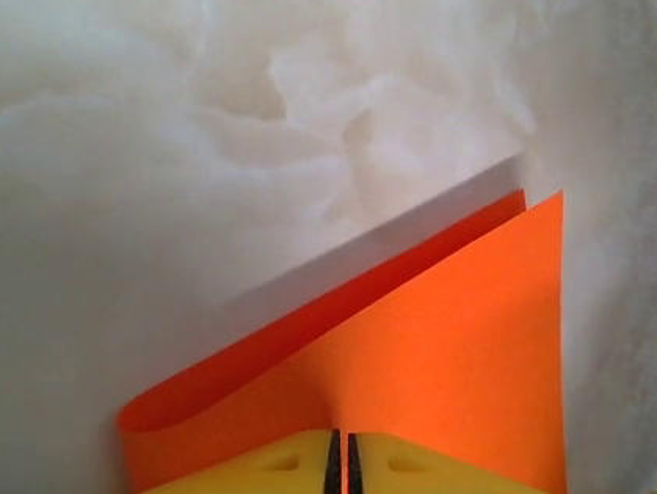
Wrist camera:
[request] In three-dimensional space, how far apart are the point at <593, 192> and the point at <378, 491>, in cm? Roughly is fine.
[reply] 11
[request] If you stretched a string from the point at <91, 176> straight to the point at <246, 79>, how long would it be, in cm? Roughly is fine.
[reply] 3
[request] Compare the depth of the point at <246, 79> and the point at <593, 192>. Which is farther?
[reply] point at <593, 192>
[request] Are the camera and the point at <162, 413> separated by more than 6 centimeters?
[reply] yes
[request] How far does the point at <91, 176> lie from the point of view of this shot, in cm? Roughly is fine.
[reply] 7
